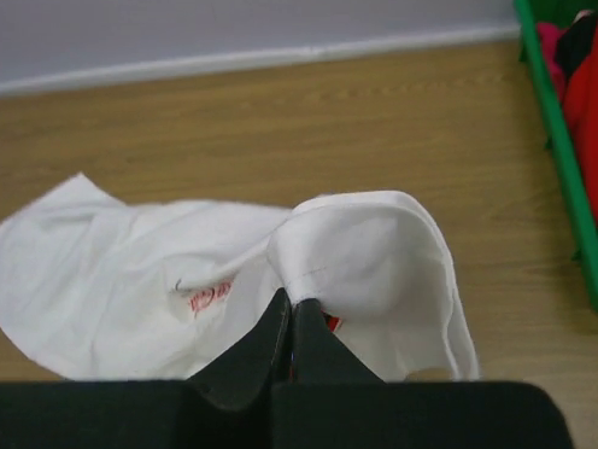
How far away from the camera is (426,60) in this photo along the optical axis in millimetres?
582

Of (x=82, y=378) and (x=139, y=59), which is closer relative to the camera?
(x=82, y=378)

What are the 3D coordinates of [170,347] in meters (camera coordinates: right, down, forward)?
(-0.118, 0.113, 0.437)

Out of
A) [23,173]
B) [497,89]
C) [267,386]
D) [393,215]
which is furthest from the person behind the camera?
[23,173]

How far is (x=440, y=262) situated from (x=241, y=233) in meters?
0.353

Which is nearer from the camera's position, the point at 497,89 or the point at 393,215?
the point at 393,215

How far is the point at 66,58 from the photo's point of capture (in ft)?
2.351

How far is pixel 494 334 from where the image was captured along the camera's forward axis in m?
0.413

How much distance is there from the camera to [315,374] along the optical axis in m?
0.082

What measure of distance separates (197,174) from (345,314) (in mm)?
457

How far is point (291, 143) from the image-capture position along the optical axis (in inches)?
22.45

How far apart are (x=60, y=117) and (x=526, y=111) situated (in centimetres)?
62.1

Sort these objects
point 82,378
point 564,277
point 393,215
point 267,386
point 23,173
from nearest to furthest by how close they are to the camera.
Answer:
point 267,386 < point 393,215 < point 564,277 < point 82,378 < point 23,173

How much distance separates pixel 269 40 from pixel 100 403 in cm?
66.5

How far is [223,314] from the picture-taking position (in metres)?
0.431

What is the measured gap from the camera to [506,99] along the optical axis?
20.76 inches

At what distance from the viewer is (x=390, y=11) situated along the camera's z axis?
58.4 centimetres

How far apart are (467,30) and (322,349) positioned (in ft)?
1.949

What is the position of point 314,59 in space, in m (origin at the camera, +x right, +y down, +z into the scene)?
(0.020, -0.216, 0.628)

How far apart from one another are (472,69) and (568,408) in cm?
38.4

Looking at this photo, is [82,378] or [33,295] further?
[33,295]

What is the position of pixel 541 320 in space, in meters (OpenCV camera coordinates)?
(0.216, 0.085, 0.409)

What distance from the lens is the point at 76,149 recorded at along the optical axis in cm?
65.3
